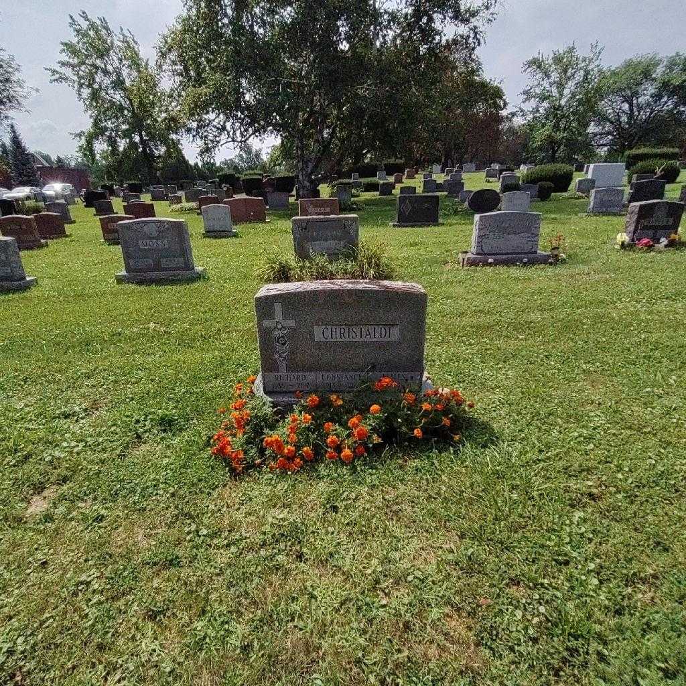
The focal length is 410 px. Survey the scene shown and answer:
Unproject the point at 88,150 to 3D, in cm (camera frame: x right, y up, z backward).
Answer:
(-2633, 1989, -4253)

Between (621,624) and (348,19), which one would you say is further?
(348,19)

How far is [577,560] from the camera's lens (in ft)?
7.32

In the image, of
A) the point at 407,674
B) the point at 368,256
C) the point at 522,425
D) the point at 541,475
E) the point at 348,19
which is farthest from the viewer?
the point at 348,19

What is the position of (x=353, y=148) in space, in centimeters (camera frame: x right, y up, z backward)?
(63, 1188, -2514)

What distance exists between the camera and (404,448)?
317 cm

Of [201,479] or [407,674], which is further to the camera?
[201,479]

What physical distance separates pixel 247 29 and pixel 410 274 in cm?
1652

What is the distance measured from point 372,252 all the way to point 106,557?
6.38 meters

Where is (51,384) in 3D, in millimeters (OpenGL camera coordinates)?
(-3174, -448, -4480)

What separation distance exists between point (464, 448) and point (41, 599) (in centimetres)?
274

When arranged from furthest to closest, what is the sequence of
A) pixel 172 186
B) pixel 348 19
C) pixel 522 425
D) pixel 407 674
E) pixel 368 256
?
pixel 172 186 → pixel 348 19 → pixel 368 256 → pixel 522 425 → pixel 407 674

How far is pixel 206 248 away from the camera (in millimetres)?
12594

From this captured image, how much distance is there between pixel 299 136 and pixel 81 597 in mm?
22347

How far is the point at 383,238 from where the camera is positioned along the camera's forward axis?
42.3 ft

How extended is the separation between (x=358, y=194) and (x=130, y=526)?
2968 cm

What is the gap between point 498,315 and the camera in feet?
20.0

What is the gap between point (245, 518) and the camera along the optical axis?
260cm

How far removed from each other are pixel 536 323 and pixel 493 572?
14.0 ft

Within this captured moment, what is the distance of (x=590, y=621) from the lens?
1930 millimetres

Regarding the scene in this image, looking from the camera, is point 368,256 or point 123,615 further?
point 368,256

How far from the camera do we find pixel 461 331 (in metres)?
5.59

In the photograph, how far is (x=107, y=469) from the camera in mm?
3109
